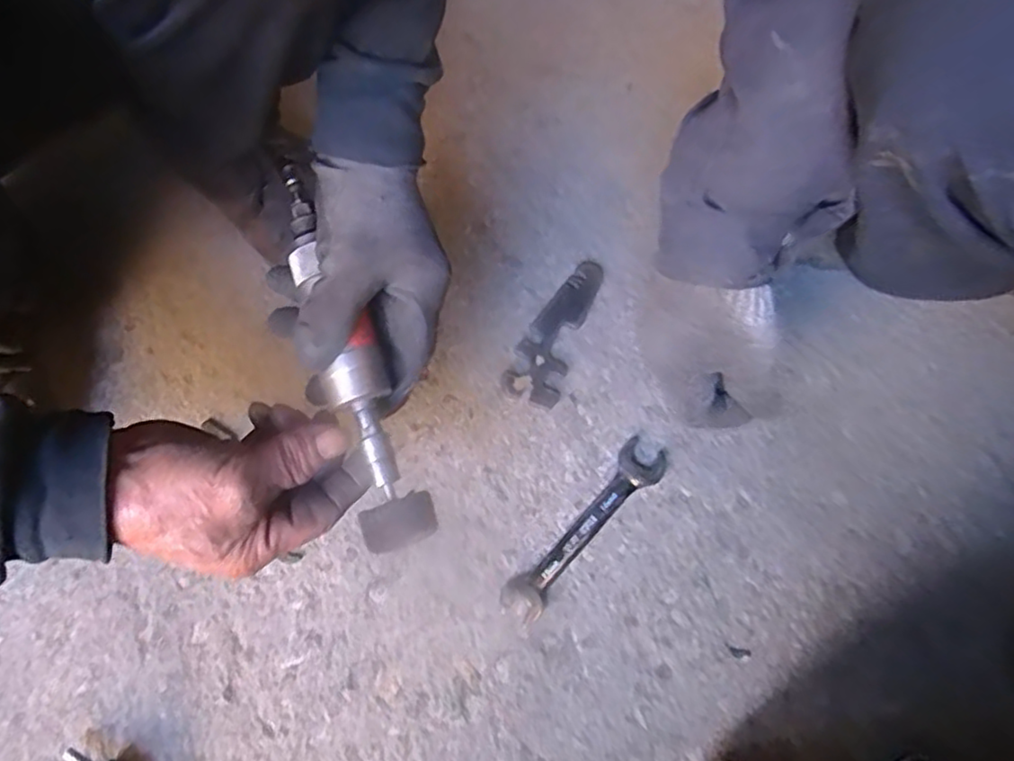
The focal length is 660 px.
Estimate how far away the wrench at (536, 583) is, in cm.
48.6
